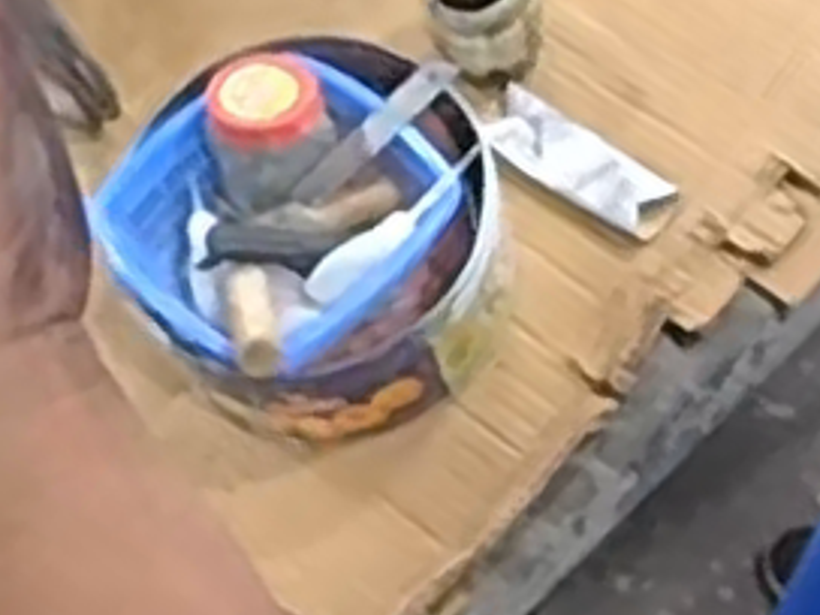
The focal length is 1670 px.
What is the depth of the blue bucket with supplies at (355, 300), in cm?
83.9
